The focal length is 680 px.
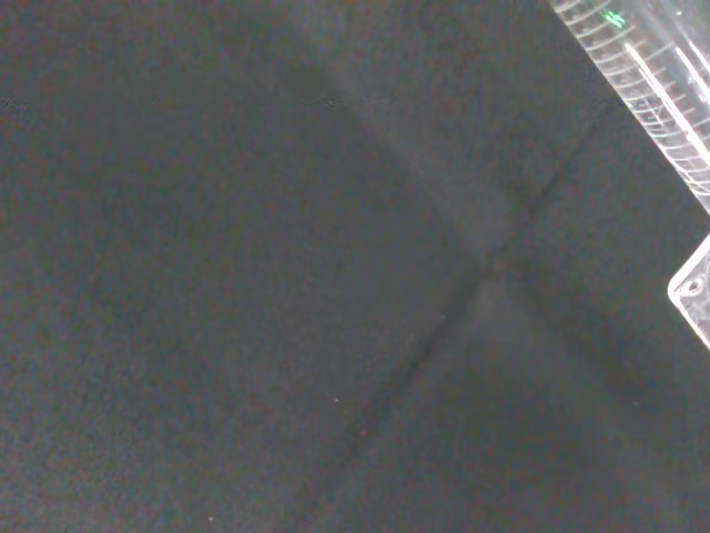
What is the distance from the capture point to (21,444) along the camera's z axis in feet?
0.744

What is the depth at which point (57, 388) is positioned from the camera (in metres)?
0.231

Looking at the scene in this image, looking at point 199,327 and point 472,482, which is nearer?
point 199,327

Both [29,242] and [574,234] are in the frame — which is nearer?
[29,242]

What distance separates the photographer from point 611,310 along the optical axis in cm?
35.1

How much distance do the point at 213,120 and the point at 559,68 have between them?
174mm

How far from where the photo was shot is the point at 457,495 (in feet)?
1.018

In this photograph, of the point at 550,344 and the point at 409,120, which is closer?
the point at 409,120

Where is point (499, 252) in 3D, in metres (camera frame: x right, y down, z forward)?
(0.066, -0.007, 0.316)

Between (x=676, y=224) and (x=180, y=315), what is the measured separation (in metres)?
0.270

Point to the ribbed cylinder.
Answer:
(655, 90)

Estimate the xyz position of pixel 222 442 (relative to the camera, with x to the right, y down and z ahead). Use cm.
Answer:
(-5.2, 6.7, 25.8)

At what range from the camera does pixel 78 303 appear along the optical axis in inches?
9.18

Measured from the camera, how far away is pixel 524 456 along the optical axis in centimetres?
32.8

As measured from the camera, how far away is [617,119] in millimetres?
347

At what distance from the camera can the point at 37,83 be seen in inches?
8.86

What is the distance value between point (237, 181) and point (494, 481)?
0.183 m

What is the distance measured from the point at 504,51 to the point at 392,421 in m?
0.175
